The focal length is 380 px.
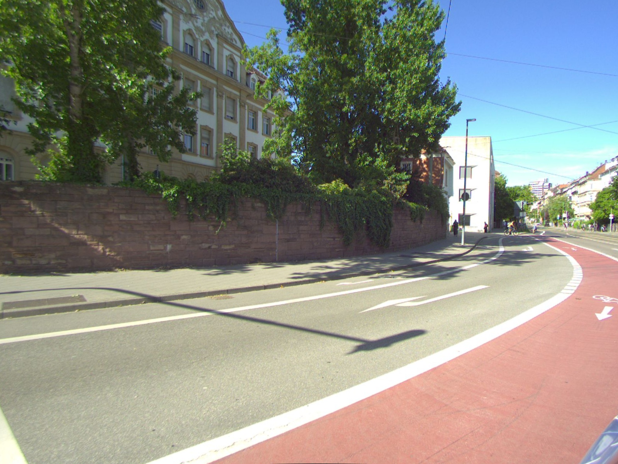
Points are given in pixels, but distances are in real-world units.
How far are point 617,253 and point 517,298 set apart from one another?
16635 mm

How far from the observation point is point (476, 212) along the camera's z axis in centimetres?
5539

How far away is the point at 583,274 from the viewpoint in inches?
446

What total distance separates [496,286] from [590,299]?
2.11 meters

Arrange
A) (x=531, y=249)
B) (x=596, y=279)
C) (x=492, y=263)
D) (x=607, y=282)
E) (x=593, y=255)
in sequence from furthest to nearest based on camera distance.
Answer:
1. (x=531, y=249)
2. (x=593, y=255)
3. (x=492, y=263)
4. (x=596, y=279)
5. (x=607, y=282)

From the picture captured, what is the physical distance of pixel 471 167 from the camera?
183 feet

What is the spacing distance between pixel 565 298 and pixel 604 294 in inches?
48.5

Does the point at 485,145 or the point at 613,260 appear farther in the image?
the point at 485,145

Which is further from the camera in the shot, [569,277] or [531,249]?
[531,249]

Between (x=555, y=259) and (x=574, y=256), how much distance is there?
2.21m

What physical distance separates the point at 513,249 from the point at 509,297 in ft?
54.8

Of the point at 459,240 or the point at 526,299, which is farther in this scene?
the point at 459,240

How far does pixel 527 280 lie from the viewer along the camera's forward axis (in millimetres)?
10437

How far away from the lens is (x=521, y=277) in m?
10.8

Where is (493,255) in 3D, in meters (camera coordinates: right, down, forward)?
(10.21, 1.14, 18.97)

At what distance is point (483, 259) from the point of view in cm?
1694

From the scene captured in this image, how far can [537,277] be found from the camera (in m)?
10.8

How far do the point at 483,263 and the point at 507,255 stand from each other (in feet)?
14.6

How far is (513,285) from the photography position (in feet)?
31.3

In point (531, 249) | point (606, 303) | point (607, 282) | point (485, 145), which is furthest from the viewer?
point (485, 145)

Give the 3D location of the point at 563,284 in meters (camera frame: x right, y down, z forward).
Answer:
(7.02, 1.31, 9.53)

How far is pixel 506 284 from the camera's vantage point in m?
9.76

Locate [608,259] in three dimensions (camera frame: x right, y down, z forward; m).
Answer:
(14.02, 1.16, 16.19)
